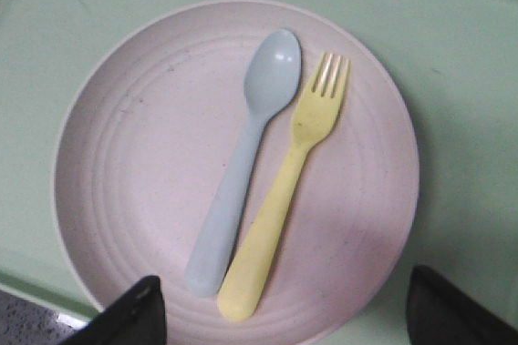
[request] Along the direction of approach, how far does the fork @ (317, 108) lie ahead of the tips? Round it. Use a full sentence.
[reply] The remaining forward travel before the fingers are even with the fork @ (317, 108) is 17 cm.
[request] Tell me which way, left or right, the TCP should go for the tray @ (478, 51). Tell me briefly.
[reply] The tray @ (478, 51) lies to the gripper's right.
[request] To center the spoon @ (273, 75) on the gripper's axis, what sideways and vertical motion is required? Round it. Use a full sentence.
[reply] It's 1 cm to the left and 4 cm up in the gripper's frame.
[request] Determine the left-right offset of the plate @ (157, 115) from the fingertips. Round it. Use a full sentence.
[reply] The lateral shift required before the jaws line up with the plate @ (157, 115) is 8 cm to the left.
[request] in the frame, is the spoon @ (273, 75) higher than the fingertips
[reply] Yes.
